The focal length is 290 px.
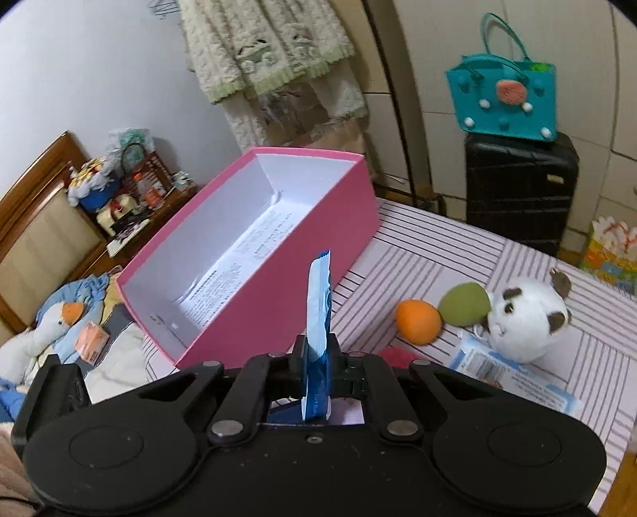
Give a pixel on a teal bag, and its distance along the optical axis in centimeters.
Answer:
(504, 103), 55.4 centimeters

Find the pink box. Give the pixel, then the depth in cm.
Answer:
(279, 278), 27.1 cm

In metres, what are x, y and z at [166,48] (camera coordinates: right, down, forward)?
(-0.718, -1.119, 0.997)

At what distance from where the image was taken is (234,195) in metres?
0.436

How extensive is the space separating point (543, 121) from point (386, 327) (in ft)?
2.373

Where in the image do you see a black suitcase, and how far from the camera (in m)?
(518, 191), 0.671 m

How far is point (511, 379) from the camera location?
0.643 feet

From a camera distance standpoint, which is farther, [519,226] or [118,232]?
[118,232]

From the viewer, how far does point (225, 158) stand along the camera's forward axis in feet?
4.969

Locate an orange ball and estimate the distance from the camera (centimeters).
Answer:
[418, 320], 25.1 centimeters

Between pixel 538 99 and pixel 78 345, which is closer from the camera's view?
pixel 538 99

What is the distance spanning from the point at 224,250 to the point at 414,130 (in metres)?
1.019

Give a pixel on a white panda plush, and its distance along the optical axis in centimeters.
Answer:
[526,318], 18.0 centimeters

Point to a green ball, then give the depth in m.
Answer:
(464, 304), 0.243 m

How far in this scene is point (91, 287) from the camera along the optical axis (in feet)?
3.126

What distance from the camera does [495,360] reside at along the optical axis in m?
0.211

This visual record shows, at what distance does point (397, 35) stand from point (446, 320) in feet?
3.320

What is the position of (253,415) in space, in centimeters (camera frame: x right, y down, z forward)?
(-1.4, 3.2, 6.2)

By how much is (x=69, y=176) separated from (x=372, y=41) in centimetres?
139.1

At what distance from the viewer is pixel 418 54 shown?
721 mm

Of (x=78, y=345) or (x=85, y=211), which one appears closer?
(x=78, y=345)

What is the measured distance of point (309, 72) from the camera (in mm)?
886

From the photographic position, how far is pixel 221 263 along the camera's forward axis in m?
0.449
